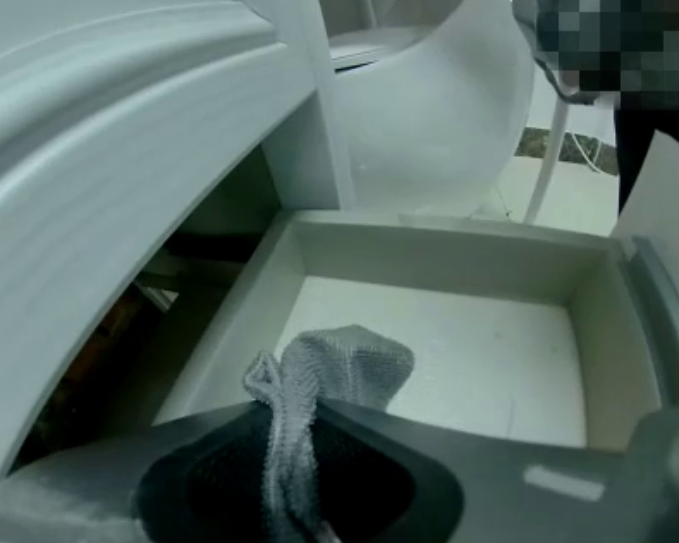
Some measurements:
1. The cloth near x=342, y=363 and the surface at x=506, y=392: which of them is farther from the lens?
I'd go with the surface at x=506, y=392.
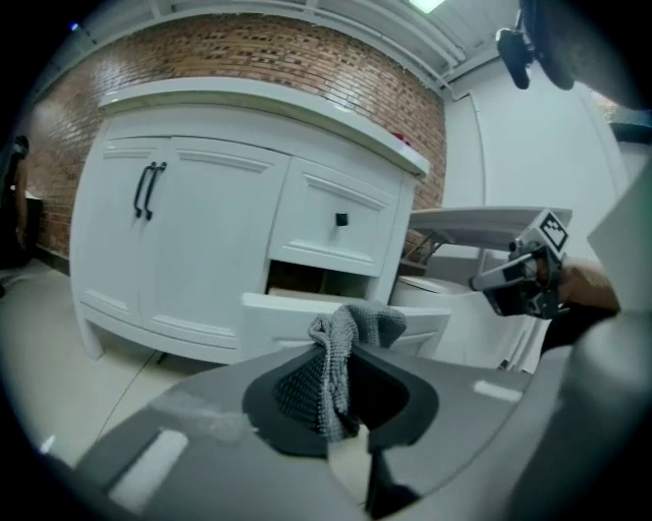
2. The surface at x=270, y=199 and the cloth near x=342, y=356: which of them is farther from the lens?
I'd go with the surface at x=270, y=199.
